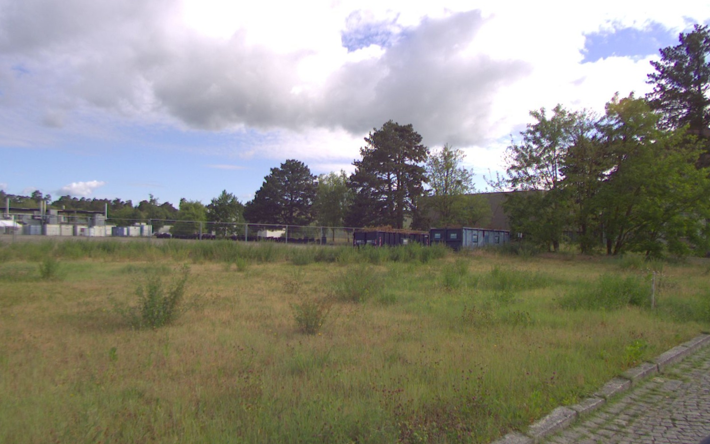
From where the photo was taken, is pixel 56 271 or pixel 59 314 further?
pixel 56 271

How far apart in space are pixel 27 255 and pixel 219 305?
1419 cm

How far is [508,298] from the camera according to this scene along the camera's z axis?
33.0 ft

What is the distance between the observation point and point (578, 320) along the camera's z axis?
8311mm

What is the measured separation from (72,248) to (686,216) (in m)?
36.0

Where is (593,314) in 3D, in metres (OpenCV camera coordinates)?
(4.20, 1.58, 8.65)

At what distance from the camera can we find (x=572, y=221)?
30.7 m

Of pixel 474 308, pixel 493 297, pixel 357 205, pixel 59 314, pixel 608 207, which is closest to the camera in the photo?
pixel 59 314

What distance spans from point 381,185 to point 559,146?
1463 inches

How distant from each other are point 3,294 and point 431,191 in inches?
2494

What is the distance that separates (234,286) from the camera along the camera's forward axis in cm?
1160

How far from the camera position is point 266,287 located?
1138 centimetres

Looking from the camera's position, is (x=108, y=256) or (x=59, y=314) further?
(x=108, y=256)

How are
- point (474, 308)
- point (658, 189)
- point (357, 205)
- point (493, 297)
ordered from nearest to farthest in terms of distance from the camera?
point (474, 308) < point (493, 297) < point (658, 189) < point (357, 205)

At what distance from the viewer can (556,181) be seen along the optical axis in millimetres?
30792

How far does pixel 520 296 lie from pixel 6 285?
1177 centimetres

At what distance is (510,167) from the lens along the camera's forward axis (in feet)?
114

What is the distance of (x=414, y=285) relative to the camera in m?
12.2

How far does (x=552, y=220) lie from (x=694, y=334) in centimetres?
2711

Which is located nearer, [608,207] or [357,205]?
[608,207]

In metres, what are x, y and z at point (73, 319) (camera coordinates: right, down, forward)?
(-4.61, 1.53, 7.23)

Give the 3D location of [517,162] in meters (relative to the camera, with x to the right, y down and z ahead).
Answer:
(12.02, -4.27, 36.18)

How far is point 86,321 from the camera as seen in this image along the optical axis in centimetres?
710
